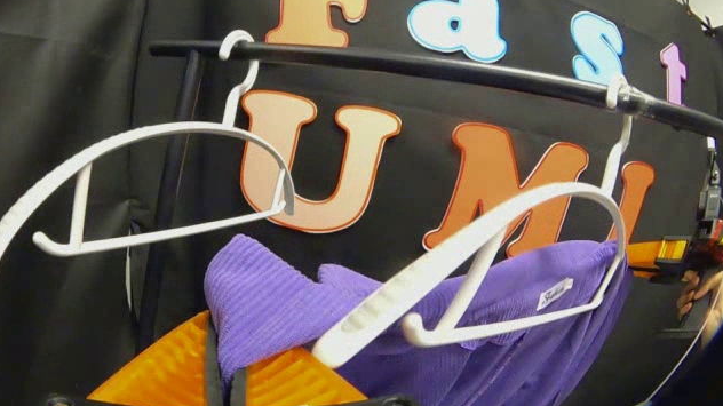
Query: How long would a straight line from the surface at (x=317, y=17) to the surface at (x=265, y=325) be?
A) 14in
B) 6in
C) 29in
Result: C) 29in
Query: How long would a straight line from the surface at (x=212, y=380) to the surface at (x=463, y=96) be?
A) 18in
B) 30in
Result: B) 30in
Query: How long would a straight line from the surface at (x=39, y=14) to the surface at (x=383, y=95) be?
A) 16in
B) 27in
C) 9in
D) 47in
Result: B) 27in
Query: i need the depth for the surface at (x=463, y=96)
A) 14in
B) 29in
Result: B) 29in
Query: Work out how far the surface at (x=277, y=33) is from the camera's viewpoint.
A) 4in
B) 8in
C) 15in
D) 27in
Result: D) 27in
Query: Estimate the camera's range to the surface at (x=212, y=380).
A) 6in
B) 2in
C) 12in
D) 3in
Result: D) 3in
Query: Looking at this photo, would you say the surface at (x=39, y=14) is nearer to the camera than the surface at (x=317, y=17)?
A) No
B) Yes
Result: B) Yes
